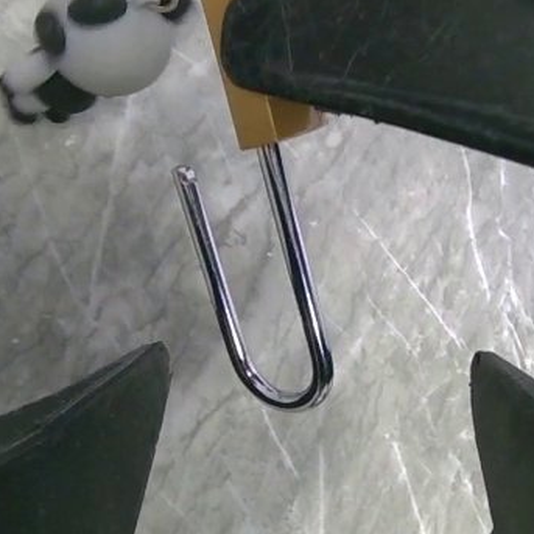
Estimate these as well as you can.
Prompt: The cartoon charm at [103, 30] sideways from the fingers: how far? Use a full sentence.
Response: Seen from the wrist camera, the cartoon charm at [103, 30] is offset from the fingertips by 5.1 cm left.

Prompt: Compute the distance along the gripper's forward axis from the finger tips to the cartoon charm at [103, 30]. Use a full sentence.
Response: The forward offset of the cartoon charm at [103, 30] from the gripper's fingertips along the tool axis is 5.5 cm.

